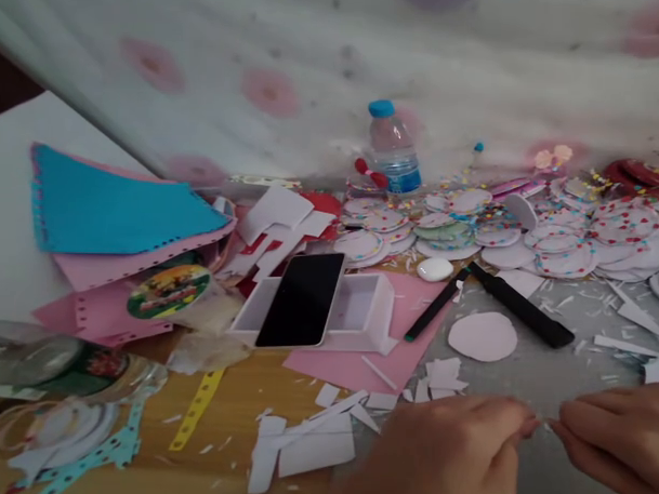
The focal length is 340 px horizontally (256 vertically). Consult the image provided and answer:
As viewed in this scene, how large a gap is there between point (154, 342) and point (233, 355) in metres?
0.131

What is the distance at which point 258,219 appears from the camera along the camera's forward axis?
0.602m

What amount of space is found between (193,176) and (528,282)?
62.1cm

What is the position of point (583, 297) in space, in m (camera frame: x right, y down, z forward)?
(0.302, 0.078, 0.344)

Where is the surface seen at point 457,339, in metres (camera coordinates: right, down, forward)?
(0.146, 0.142, 0.365)

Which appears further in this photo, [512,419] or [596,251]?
[596,251]

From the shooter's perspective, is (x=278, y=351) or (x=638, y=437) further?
(x=278, y=351)

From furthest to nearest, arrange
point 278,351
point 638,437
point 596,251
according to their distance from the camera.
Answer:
point 278,351
point 596,251
point 638,437

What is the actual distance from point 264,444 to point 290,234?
342 mm

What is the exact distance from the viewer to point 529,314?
0.351 m

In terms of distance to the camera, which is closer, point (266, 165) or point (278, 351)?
point (278, 351)

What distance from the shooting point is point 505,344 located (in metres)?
0.336

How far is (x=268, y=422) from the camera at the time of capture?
37.8 centimetres

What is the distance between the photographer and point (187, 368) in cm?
47.6

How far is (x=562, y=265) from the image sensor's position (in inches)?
14.59

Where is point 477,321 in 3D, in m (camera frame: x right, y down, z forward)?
(0.173, 0.117, 0.371)

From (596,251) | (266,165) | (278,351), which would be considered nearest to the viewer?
(596,251)

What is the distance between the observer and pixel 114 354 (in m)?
0.434

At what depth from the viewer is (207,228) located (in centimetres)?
57.7

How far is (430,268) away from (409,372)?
18.1 cm

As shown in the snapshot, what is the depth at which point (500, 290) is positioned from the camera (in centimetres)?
38.6

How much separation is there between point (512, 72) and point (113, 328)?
65.3 centimetres

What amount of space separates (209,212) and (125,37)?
27.6 centimetres
